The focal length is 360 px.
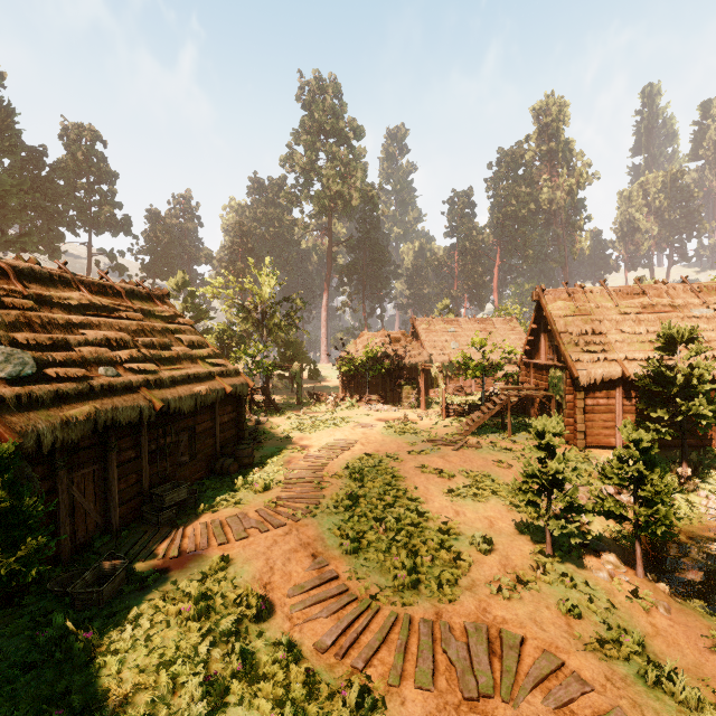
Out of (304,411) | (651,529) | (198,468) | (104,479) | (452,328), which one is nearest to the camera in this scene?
(651,529)

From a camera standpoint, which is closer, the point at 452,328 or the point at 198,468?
the point at 198,468

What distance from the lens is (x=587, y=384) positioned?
16.3 m

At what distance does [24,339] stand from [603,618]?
48.6 ft

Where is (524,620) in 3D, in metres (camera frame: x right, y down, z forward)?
(3.35, 5.29, 7.22)

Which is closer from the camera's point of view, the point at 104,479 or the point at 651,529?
the point at 651,529

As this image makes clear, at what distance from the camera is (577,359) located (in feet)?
55.4

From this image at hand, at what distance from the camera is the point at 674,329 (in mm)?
13750

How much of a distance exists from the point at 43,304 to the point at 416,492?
13.2m

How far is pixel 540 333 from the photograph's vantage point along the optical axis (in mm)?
21625

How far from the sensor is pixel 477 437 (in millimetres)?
18391

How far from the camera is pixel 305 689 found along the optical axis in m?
5.60

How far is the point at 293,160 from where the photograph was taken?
64.5m

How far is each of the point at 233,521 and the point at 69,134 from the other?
59.8 m

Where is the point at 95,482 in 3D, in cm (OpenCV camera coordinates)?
(-688, 327, 938)

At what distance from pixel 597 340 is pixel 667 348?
9.78 feet

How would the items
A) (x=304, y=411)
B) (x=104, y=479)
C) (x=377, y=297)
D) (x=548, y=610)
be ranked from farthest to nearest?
(x=377, y=297) > (x=304, y=411) > (x=104, y=479) > (x=548, y=610)

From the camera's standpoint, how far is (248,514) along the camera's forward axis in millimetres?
10828

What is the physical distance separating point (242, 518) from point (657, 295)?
888 inches

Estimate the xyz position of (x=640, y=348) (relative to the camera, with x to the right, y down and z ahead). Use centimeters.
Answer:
(1328, -45, 1683)

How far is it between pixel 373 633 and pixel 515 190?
3109 inches

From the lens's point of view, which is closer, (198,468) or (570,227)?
(198,468)

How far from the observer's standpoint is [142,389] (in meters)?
10.8
